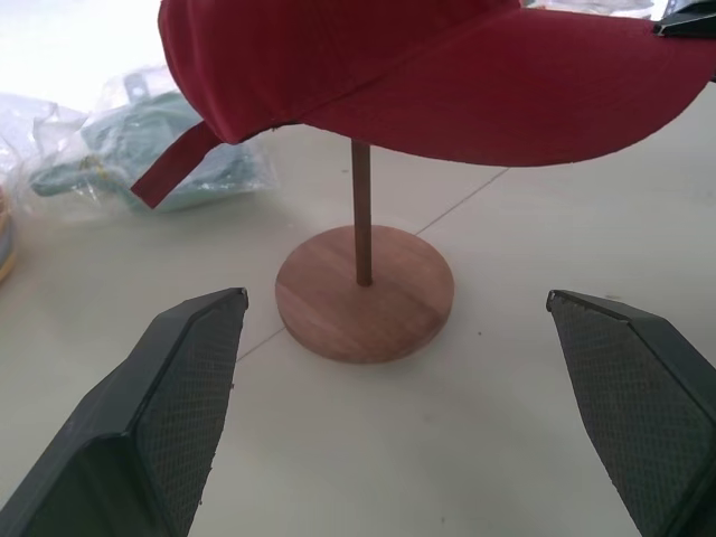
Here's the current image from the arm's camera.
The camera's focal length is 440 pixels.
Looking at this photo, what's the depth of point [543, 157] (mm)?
Roughly 139 mm from the viewpoint.

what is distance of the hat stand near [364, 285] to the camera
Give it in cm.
Approximately 33.1 cm.

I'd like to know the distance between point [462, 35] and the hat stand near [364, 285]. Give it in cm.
Looks like 20.9 cm.

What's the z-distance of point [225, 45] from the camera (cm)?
Approximately 15.8 cm.

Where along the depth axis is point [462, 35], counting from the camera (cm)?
Roughly 14.4 cm.

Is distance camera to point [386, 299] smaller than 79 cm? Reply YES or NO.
YES.

